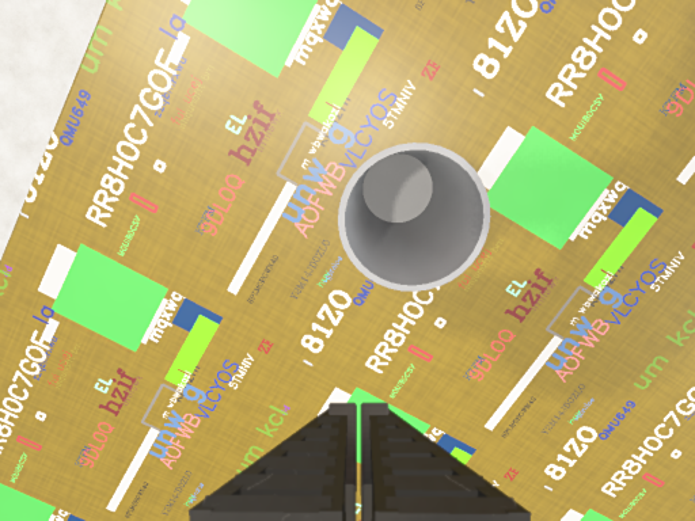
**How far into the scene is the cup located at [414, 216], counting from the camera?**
~12.7 inches

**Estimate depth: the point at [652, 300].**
~13.5 inches

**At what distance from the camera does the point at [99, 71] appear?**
~11.9 inches

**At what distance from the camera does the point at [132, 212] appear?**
~12.9 inches

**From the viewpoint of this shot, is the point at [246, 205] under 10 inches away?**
No

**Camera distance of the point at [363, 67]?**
~11.9 inches

